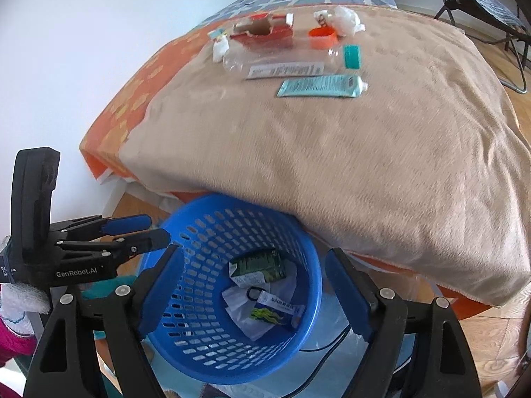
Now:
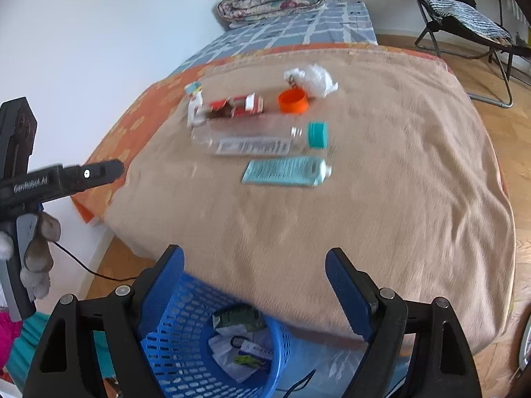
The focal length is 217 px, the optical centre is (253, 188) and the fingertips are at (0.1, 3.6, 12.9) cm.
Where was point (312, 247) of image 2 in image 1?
[357, 150]
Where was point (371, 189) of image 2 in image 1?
[406, 107]
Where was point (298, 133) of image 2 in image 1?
[334, 54]
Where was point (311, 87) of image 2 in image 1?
[342, 23]
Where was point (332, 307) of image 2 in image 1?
[384, 213]
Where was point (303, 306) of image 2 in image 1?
[353, 210]
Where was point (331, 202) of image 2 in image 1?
[371, 113]
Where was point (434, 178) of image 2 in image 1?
[461, 107]
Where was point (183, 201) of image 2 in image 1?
[211, 119]
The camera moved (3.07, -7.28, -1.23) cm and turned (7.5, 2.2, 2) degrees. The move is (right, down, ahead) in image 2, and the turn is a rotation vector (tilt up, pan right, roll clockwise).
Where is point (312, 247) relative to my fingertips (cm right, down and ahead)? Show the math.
Same point in image 1: (357, 150)
Lens distortion: too large to triangulate
Estimated depth ≈ 20.3 cm
Right of the camera ≈ 5.9 cm
Down from the camera ≈ 5.8 cm
From the fingertips = (right, down, depth) - fingertips = (5.9, 5.8, 20.3) - (0.1, 3.6, 12.9) = (5.8, 2.2, 7.4) cm
Would closing now pinch that exact spot? no
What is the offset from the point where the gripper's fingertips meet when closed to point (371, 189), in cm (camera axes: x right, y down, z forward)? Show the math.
Same point in image 1: (406, 107)
Lens distortion: too large to triangulate
Estimated depth ≈ 21.2 cm
Right of the camera ≈ 12.9 cm
Down from the camera ≈ 0.1 cm
From the fingertips = (right, down, depth) - fingertips = (12.9, 0.1, 21.2) - (0.1, 3.6, 12.9) = (12.8, -3.5, 8.3) cm
Would closing now pinch that exact spot? no
